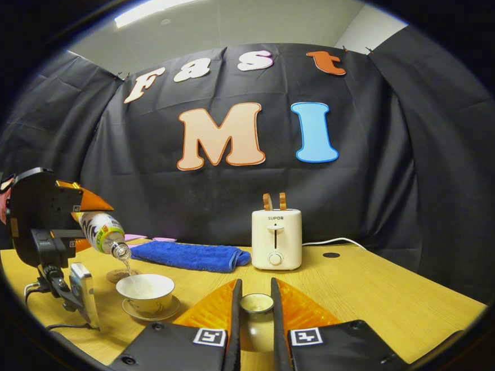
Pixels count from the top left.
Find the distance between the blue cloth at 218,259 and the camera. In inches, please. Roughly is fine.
18 inches
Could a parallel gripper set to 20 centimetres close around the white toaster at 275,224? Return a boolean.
true
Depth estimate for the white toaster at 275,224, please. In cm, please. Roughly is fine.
43 centimetres
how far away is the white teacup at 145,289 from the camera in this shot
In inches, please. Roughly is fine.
8 inches
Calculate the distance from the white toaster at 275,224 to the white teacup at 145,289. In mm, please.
323 millimetres
